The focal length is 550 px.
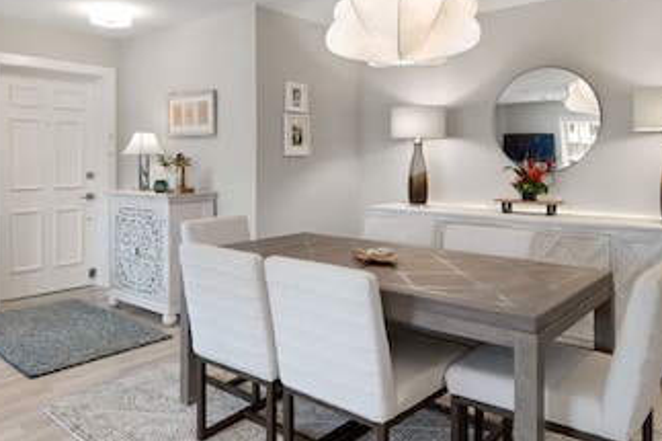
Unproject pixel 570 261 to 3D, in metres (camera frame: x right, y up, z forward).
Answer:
(1.43, -0.23, 3.31)

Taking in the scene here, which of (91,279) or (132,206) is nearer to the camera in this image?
(132,206)

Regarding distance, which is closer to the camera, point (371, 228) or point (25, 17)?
point (371, 228)

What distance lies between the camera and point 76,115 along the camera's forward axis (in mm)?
4955

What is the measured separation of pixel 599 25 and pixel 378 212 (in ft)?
6.48

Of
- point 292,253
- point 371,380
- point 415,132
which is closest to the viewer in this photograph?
point 371,380

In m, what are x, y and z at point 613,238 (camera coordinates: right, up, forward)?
(1.62, -0.09, 3.16)

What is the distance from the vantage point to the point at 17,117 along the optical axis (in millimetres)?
4596

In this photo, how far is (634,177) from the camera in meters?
3.50

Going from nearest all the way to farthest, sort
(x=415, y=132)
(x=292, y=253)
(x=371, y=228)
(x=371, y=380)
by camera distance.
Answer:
(x=371, y=380), (x=292, y=253), (x=371, y=228), (x=415, y=132)

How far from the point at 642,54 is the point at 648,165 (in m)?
0.70

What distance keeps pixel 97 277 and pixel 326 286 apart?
13.4ft

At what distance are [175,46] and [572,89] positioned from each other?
3.15 meters

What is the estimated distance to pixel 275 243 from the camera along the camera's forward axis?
114 inches

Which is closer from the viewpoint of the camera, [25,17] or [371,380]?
[371,380]

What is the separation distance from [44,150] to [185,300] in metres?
3.12

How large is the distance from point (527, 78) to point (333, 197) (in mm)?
1805

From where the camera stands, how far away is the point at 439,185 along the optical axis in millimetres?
4407

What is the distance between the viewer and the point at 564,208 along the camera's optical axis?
12.5ft

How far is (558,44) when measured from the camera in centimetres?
369

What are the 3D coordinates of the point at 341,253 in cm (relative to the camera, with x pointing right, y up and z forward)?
(5, -14, 269)

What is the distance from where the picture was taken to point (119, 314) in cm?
428

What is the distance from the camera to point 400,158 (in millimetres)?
4600
